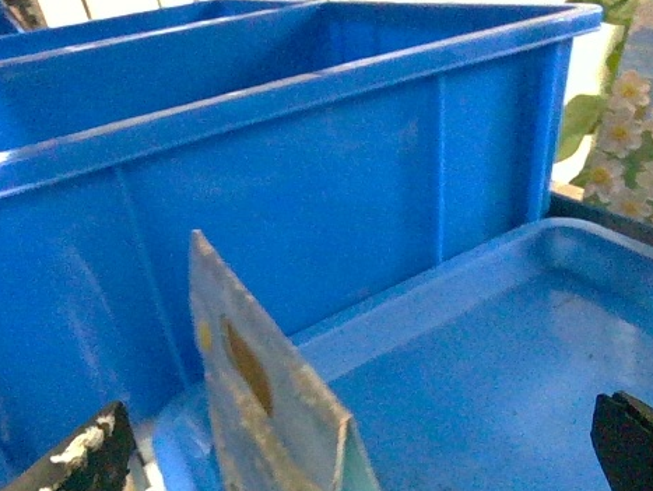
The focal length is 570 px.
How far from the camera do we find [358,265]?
1.222 ft

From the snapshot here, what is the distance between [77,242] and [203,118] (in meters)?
0.084

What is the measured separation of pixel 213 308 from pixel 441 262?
23.6 centimetres

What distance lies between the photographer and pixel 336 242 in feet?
1.172

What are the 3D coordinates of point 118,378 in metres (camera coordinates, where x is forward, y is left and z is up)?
(0.304, 0.114, -0.073)

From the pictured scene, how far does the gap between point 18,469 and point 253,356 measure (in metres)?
0.210

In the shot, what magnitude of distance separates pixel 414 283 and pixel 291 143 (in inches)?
5.34

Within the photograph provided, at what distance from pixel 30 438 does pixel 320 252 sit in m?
0.193

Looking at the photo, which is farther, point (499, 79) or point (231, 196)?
point (499, 79)

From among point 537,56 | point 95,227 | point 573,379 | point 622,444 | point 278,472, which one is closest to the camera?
point 622,444

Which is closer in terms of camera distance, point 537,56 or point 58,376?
point 58,376

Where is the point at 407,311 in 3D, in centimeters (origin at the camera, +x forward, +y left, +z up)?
(38.0, -5.4, -4.4)

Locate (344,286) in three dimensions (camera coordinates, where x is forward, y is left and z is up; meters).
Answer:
(0.374, -0.012, -0.027)

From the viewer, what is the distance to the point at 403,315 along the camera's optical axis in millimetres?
379

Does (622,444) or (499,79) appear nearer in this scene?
(622,444)

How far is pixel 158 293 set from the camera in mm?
297

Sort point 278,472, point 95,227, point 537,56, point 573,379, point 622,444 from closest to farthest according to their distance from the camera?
point 622,444
point 278,472
point 95,227
point 573,379
point 537,56

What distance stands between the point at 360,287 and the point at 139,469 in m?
0.178

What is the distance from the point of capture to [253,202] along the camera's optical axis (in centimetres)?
31.3

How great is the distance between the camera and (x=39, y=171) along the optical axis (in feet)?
0.796

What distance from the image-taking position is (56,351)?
0.920ft

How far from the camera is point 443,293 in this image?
389mm

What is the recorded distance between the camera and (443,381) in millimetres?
341
